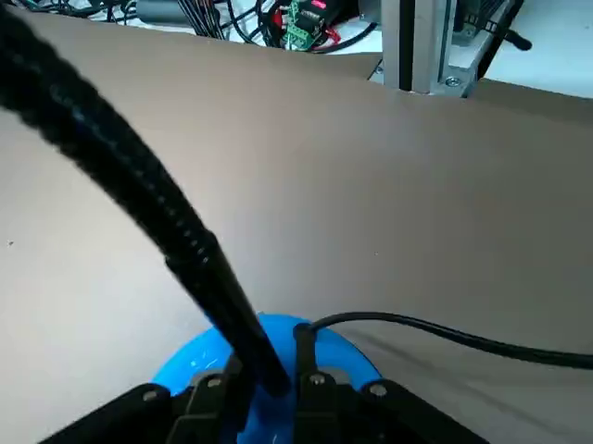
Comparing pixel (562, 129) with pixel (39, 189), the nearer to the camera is pixel (562, 129).
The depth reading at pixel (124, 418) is 9.2 cm.
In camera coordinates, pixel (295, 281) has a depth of 21.5 cm.
